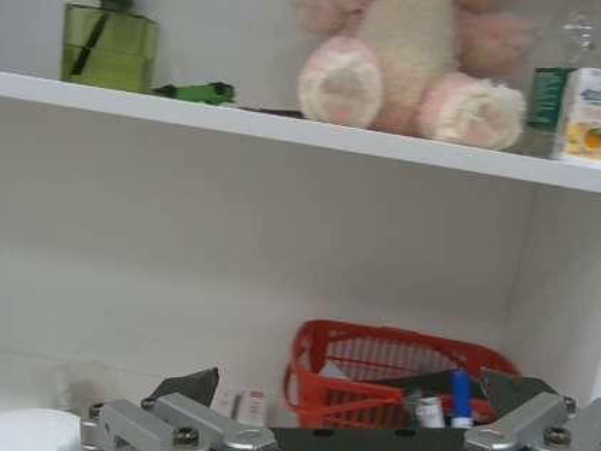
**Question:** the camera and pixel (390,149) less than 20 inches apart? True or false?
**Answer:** True

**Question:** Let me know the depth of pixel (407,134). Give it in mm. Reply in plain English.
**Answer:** The estimated depth of pixel (407,134) from the camera is 530 millimeters.

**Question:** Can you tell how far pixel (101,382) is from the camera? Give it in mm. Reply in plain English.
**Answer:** In this image, the depth of pixel (101,382) is roughly 676 millimeters.

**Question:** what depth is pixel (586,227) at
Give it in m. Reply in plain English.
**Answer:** The estimated depth of pixel (586,227) from the camera is 0.51 meters.

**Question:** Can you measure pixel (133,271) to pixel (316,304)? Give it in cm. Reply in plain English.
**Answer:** A straight line from pixel (133,271) to pixel (316,304) would be 23 centimeters long.

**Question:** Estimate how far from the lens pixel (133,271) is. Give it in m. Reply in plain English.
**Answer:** Pixel (133,271) is at a depth of 0.70 meters.

